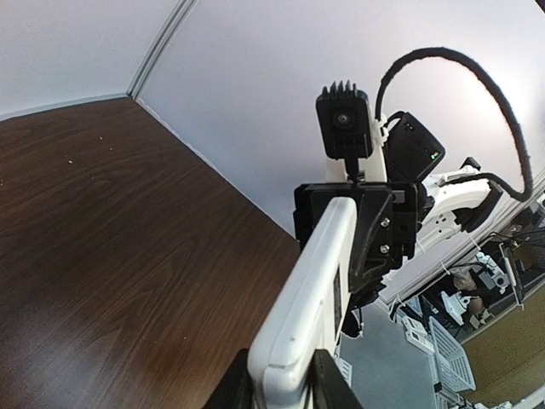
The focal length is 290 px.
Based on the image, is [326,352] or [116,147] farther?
[116,147]

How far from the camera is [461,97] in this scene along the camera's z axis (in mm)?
559

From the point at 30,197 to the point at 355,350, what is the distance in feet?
2.227

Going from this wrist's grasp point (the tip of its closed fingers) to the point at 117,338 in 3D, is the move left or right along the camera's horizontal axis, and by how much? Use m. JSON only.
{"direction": "left", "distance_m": 0.200}

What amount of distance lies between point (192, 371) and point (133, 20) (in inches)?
28.95

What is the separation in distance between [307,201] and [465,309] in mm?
1403

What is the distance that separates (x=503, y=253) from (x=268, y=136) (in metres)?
0.698

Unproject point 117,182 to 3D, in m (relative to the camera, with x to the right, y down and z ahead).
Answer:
(-0.292, -0.055, 0.460)

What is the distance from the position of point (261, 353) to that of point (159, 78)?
86.0 cm

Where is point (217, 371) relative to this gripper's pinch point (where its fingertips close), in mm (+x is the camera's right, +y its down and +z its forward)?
(-87, 166, 258)

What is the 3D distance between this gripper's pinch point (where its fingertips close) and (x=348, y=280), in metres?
0.072

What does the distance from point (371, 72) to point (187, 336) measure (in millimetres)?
656

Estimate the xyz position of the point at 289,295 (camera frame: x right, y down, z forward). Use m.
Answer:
(0.003, 0.028, 0.095)

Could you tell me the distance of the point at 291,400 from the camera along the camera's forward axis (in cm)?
7.1

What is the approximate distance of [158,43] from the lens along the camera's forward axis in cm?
66.7

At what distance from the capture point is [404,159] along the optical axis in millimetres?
260

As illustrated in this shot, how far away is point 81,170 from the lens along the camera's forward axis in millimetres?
415

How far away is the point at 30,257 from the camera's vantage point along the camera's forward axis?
26.7 cm

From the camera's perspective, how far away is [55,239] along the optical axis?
1.017 ft

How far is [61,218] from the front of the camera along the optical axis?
0.336 meters

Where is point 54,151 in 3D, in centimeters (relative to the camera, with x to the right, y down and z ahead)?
(-40.1, -11.0, 39.3)

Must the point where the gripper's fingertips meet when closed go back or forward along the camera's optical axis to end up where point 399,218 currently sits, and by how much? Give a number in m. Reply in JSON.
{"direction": "forward", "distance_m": 0.119}

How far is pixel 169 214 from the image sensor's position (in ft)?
1.656

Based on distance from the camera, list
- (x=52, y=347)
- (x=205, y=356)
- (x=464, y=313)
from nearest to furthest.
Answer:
(x=52, y=347) < (x=205, y=356) < (x=464, y=313)

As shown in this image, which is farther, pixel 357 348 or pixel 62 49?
pixel 357 348

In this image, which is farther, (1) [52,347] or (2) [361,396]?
(2) [361,396]

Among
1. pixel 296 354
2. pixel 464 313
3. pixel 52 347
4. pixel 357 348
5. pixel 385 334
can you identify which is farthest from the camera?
pixel 464 313
